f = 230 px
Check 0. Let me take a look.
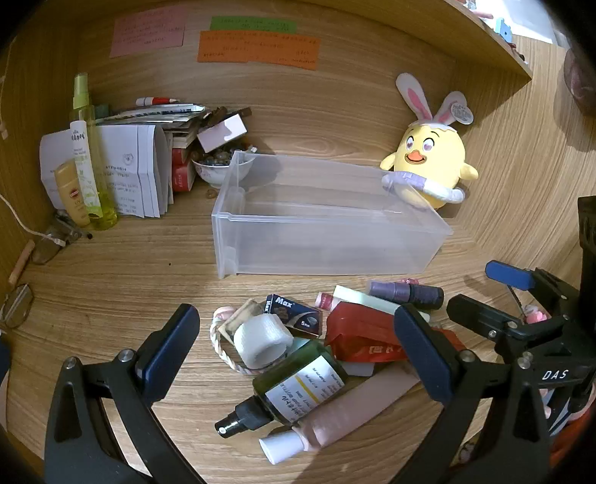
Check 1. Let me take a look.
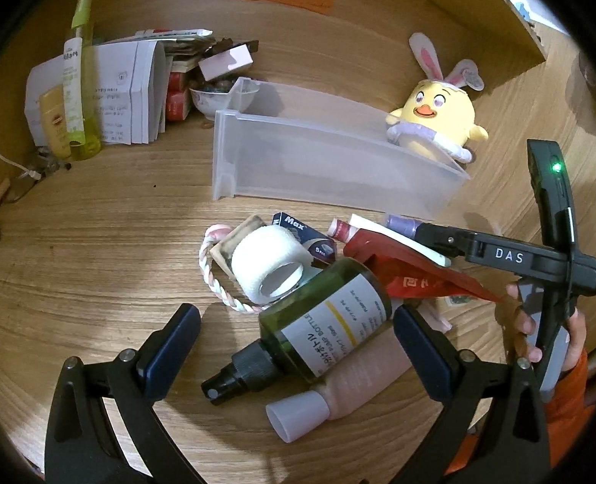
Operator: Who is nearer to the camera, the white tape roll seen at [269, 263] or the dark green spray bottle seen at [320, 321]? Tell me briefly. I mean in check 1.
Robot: The dark green spray bottle is nearer.
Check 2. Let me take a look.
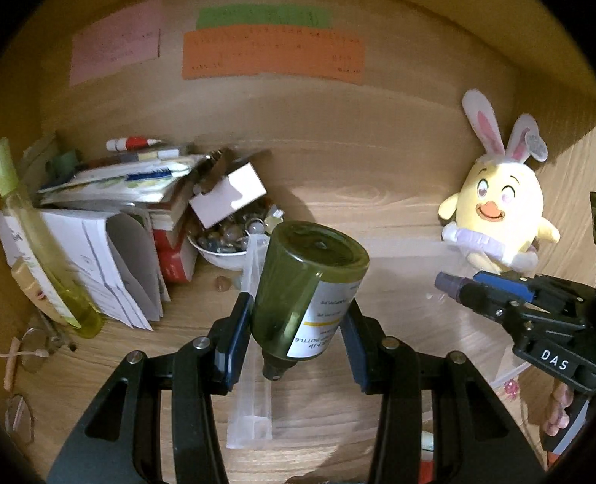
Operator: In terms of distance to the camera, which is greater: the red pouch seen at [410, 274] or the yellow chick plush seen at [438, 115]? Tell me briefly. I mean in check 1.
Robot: The farther one is the yellow chick plush.
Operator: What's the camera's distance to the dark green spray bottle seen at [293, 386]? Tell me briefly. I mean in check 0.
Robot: Close to 0.117 meters.
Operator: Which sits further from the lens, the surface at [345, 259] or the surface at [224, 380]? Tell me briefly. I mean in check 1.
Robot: The surface at [345, 259], I'd say.
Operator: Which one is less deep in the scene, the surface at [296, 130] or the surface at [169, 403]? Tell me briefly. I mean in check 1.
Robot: It looks like the surface at [169, 403] is nearer.
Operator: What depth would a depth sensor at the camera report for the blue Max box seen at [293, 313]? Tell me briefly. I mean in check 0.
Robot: About 0.192 meters from the camera.
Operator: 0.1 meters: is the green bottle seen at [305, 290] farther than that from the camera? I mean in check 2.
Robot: Nope.
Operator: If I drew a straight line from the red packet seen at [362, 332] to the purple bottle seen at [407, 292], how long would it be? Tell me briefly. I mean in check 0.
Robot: It's about 0.091 meters.
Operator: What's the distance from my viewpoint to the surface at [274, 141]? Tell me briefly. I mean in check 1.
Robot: That's 0.157 meters.
